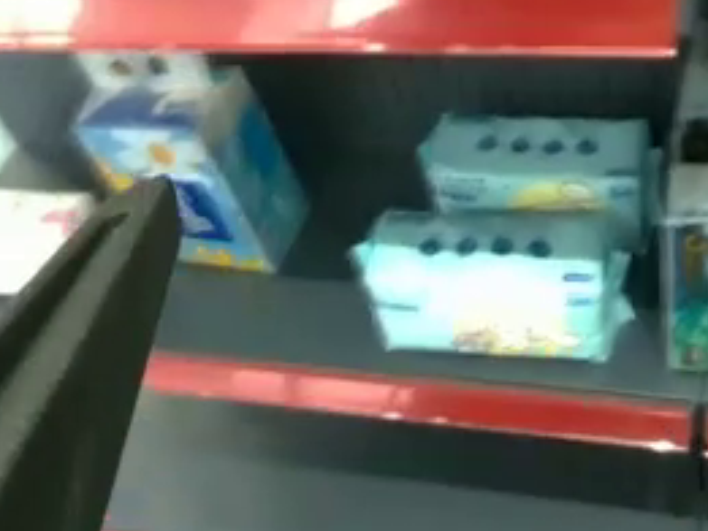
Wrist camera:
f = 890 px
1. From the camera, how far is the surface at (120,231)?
roughly 4.6 inches
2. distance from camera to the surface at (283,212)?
roughly 35.5 inches
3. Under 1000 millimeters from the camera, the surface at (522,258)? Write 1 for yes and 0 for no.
1
